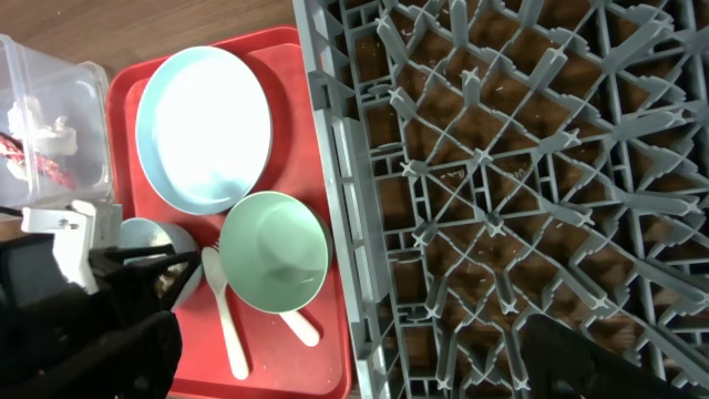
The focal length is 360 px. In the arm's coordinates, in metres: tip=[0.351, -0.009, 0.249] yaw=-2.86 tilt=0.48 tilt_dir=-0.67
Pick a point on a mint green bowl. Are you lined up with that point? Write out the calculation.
Mint green bowl: at (274, 239)
Going straight down, the gripper lands at: (429, 226)
Error right in the image ~ -0.168 m
Error up in the image ~ -0.024 m
Image right, in the arm's axes = (cos(yaw), sin(yaw)) = (cos(-2.86), sin(-2.86)) = (-0.961, -0.278)
Image up, in the arm's axes = (-sin(yaw), cos(yaw)) = (0.278, -0.961)
Move = error right * image right + error up * image up = -0.168 * (-0.961, -0.278) + (-0.024) * (0.278, -0.961) = (0.155, 0.070) m
Target = tip + move = (0.351, -0.009) + (0.155, 0.070) = (0.506, 0.061) m
Length of the move = sqrt(0.155**2 + 0.070**2) = 0.170 m
Lined up (within 0.02 m)? 0.170 >= 0.02, so no
